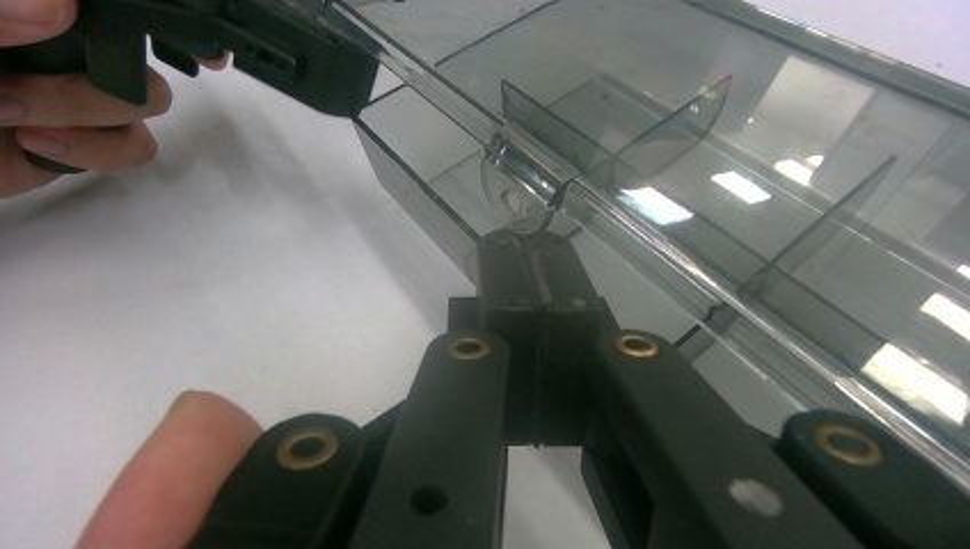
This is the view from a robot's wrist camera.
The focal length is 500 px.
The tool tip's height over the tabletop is 5cm.
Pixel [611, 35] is 2cm above the tabletop.
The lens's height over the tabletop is 14cm.
